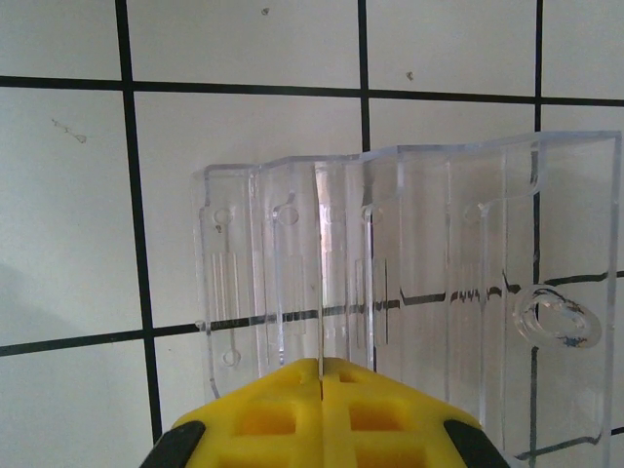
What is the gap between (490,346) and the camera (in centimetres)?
20.6

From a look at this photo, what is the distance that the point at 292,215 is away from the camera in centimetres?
17.0

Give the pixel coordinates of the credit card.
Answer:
(319, 322)

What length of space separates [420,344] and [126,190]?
0.154 metres

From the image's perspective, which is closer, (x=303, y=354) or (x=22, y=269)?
(x=22, y=269)

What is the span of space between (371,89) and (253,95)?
0.054 metres

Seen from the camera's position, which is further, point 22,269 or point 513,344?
point 513,344

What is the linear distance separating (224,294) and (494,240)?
140 mm

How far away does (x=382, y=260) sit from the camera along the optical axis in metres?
0.184

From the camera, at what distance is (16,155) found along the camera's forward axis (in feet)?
0.462

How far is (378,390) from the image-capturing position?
0.240 ft

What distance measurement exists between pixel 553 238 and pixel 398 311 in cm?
10.1

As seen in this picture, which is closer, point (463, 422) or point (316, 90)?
point (463, 422)

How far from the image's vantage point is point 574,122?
20.9 centimetres

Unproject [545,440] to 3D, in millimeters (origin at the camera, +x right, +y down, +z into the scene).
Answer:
(136, 118, 222)

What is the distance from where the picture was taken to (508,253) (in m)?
0.204

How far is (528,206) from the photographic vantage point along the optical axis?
205 millimetres

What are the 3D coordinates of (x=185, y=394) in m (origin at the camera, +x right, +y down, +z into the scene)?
(-0.054, 0.067, 0.165)
